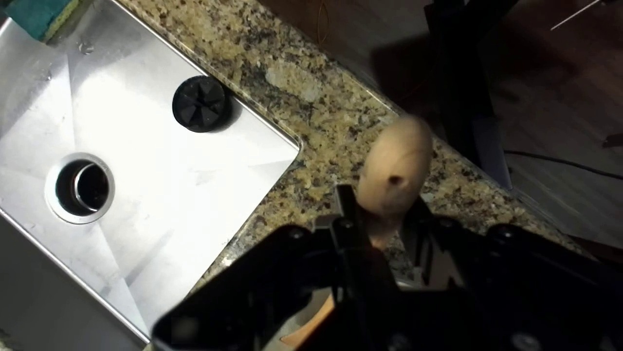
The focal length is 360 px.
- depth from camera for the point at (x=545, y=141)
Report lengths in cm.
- 115.7cm.
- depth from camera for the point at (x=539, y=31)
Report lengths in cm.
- 115.5cm.
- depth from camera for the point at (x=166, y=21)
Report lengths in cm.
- 38.5cm.
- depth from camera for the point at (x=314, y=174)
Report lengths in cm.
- 37.3cm.
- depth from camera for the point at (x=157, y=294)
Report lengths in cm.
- 55.0cm.
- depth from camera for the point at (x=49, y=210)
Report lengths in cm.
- 56.5cm.
